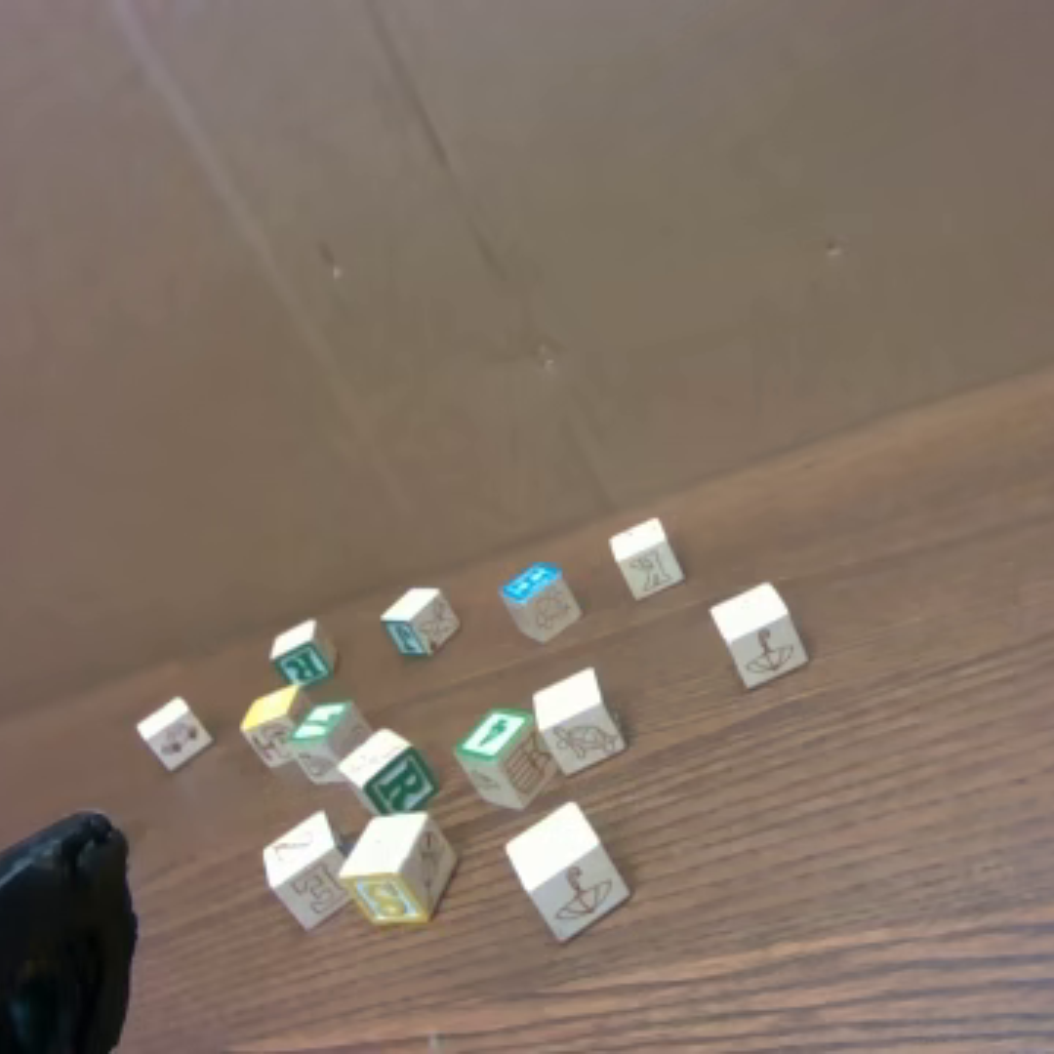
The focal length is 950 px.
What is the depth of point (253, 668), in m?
0.681
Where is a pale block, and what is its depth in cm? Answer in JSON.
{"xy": [575, 888], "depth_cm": 33.3}
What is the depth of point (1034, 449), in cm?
49.2
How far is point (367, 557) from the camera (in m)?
0.706
